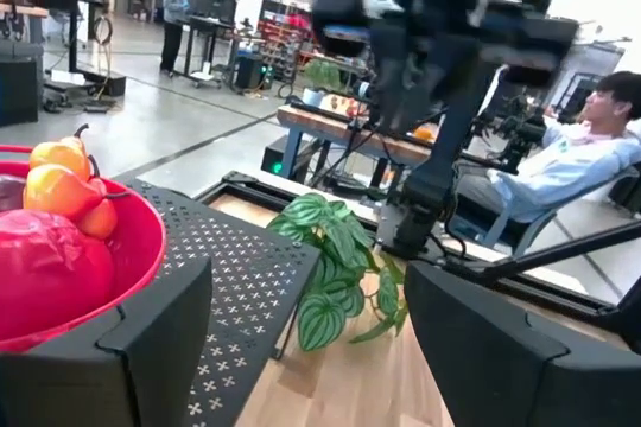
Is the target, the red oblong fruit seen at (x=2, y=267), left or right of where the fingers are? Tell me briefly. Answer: Confirmed: left.
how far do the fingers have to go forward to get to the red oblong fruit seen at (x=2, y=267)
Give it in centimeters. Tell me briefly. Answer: Approx. 2.5 centimetres.
